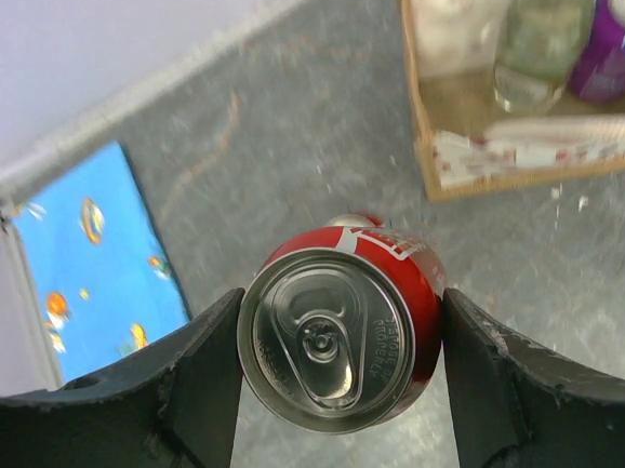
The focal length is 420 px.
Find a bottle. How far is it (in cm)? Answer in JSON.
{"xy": [544, 31], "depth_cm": 29.1}
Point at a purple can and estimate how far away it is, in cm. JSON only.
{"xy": [619, 54], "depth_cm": 31.0}
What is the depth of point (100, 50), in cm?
45.0
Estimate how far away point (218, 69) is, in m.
0.50
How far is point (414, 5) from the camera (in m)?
0.31
